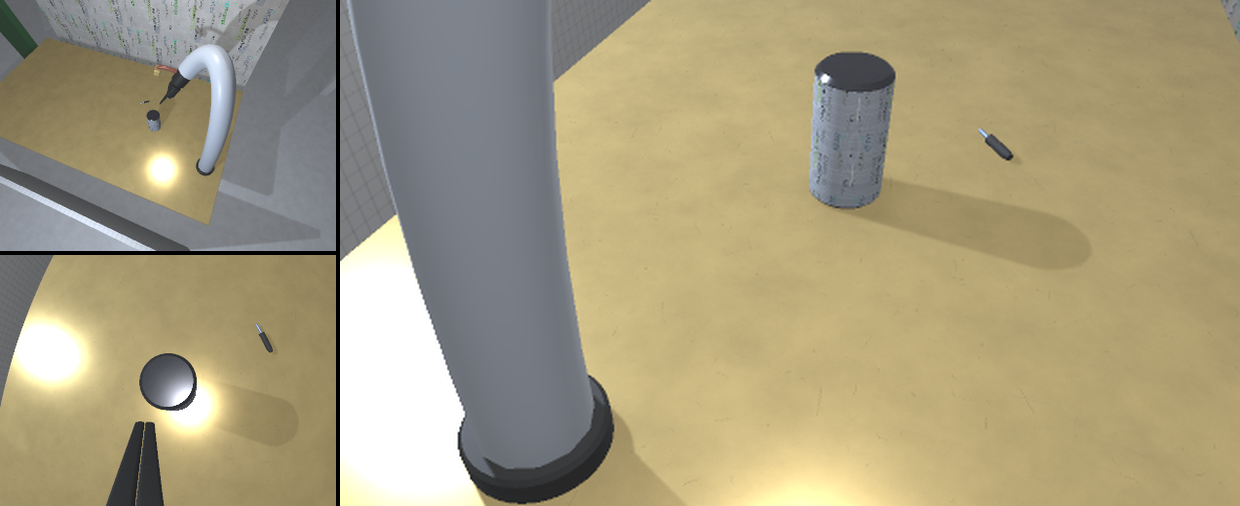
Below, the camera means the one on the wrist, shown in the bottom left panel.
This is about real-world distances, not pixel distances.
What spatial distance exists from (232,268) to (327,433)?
0.354 meters

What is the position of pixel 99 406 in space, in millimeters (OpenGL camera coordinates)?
(-120, -46, -393)

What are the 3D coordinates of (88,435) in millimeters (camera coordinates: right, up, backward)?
(-140, -98, -389)

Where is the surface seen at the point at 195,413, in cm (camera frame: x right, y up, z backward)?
(4.4, -5.3, -37.3)

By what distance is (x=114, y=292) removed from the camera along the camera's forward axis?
0.420m

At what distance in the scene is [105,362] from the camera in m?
0.402

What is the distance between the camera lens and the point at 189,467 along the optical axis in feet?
1.189

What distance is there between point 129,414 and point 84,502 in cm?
19.2

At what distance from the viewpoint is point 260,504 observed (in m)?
0.339

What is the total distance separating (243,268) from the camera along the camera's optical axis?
1.302 feet

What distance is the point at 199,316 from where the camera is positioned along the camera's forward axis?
39.4 cm

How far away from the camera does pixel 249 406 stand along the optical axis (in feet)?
1.195

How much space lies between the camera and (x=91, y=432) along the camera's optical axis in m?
0.389

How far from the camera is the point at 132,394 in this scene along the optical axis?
0.389m
